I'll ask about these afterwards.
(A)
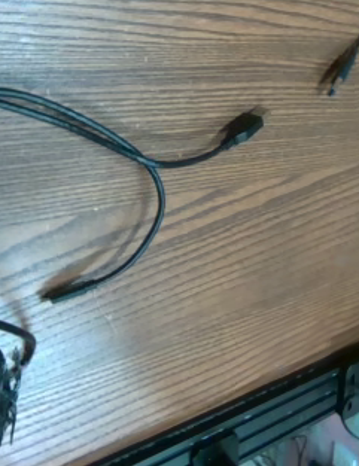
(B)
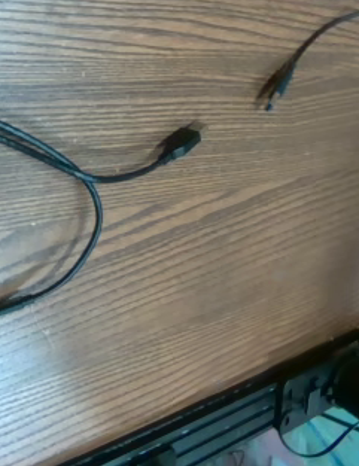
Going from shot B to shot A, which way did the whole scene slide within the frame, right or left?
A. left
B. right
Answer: B.
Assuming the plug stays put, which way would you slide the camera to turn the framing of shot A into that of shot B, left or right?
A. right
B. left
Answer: A.
